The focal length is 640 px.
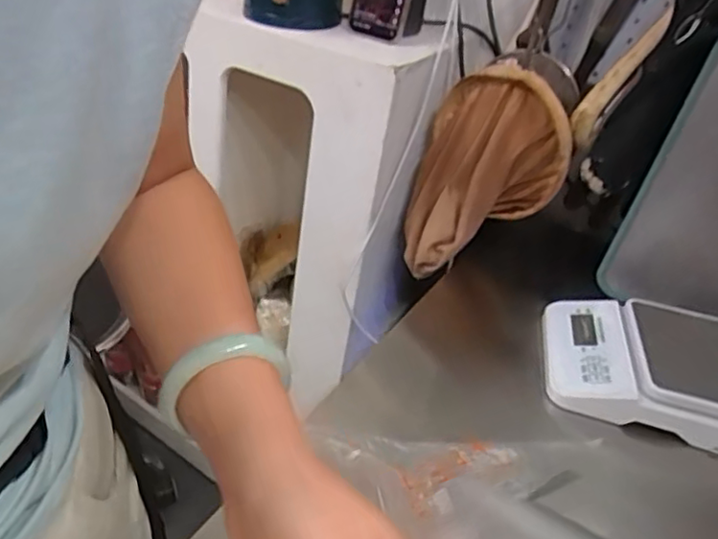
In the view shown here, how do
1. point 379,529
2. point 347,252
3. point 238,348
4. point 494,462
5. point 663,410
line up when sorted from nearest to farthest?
point 379,529 → point 238,348 → point 494,462 → point 663,410 → point 347,252

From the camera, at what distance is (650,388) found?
0.64 metres

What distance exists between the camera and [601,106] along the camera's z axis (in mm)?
754

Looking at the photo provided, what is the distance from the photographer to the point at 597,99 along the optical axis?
0.76 meters

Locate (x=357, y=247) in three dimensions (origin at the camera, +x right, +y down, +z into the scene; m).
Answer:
(-0.005, -0.031, 0.895)

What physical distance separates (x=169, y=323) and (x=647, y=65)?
23.62 inches

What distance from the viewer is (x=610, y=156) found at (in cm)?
75.4

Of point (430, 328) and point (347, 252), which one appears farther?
point (430, 328)

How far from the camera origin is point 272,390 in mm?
291

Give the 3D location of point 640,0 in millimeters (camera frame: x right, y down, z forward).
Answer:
(354, -343, 838)

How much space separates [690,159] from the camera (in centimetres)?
72.4

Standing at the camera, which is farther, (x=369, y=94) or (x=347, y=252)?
(x=347, y=252)

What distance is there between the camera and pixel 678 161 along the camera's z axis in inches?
28.84

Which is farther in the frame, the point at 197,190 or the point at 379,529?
the point at 197,190

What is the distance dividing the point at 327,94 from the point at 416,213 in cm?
20.7

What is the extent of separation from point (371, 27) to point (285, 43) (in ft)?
0.40

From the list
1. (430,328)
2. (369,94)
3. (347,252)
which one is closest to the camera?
(369,94)

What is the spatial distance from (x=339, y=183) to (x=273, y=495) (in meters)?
0.67

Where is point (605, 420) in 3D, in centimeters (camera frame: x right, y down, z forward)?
(23.1, 14.2, 65.0)

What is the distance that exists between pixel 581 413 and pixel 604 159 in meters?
0.29

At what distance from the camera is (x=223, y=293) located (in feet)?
1.10

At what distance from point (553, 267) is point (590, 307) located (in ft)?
1.00

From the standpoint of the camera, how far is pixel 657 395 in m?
0.64
